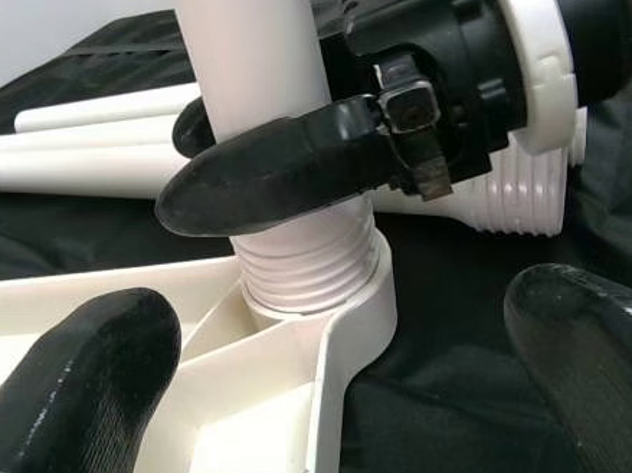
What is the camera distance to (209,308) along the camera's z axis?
0.777 feet

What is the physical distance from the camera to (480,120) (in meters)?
0.15

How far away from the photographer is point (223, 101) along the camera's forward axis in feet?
0.55

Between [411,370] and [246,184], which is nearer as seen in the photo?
[246,184]

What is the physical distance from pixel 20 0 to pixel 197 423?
21.98 inches

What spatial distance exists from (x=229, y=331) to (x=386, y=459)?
0.242 feet

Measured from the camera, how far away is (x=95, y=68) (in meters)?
0.56

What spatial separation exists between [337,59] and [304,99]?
0.070 feet

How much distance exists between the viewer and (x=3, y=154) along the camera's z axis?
0.37 metres

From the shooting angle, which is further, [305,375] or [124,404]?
[305,375]

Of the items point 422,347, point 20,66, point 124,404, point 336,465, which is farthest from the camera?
point 20,66

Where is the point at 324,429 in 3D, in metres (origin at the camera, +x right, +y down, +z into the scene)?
(0.002, 0.060, 0.180)

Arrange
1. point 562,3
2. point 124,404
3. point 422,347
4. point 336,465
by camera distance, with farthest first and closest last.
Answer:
point 422,347, point 336,465, point 562,3, point 124,404

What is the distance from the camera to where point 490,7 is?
149 millimetres

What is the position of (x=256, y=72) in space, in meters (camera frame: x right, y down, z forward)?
(-0.017, -0.046, 0.162)

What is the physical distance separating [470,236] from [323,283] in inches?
3.50

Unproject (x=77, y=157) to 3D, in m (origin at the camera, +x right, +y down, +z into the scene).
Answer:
(-0.144, -0.047, 0.338)

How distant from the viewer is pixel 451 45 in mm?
149

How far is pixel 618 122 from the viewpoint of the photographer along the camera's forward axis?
303 mm

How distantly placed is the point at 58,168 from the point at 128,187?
0.06 meters

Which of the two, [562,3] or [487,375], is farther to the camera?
[487,375]

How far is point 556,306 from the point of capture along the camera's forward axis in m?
0.09

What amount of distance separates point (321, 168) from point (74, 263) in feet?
0.67
